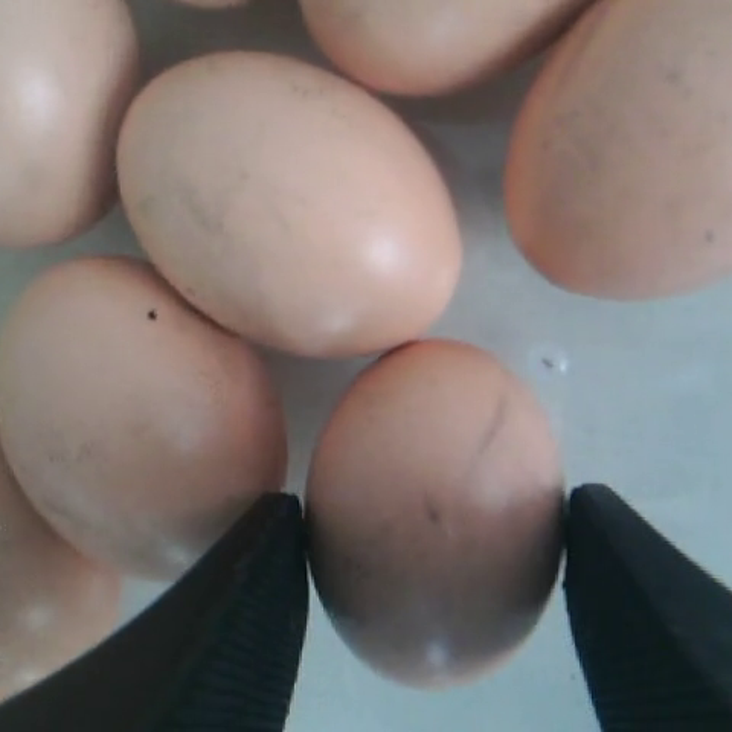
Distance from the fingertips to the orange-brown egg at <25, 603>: 3 inches.
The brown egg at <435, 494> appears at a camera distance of 4 inches.
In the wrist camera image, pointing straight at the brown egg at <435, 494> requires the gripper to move up.
